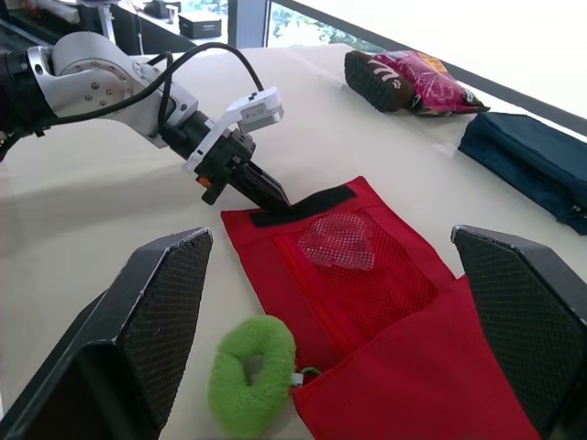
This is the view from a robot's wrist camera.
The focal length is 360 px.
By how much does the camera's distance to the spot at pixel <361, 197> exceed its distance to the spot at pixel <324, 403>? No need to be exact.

0.19 m.

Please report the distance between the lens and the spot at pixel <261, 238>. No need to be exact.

0.34 m.

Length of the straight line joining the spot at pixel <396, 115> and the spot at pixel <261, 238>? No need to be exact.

0.38 m.

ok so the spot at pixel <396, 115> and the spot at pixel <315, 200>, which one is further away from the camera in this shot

The spot at pixel <396, 115>.

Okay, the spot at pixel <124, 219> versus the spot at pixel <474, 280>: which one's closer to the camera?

The spot at pixel <474, 280>.

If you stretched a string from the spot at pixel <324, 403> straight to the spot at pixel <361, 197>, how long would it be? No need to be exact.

0.24 m.

